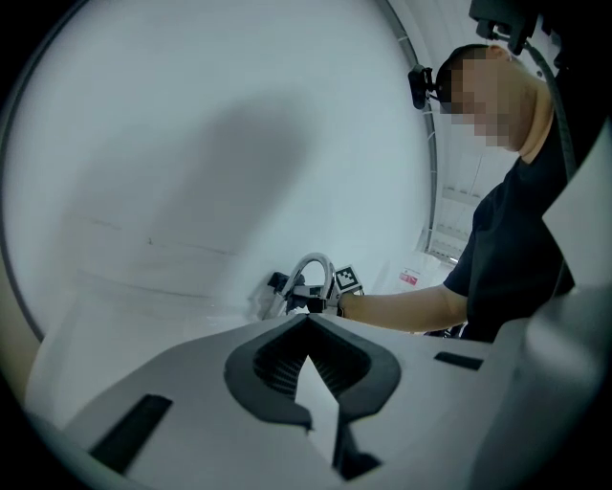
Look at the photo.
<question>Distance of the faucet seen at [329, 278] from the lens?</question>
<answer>About 29.7 centimetres</answer>
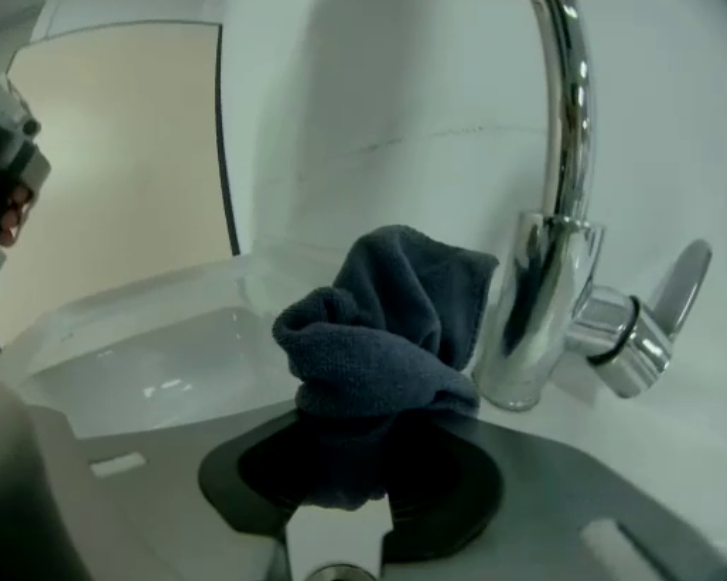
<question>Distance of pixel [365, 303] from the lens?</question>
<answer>About 10.4 centimetres</answer>
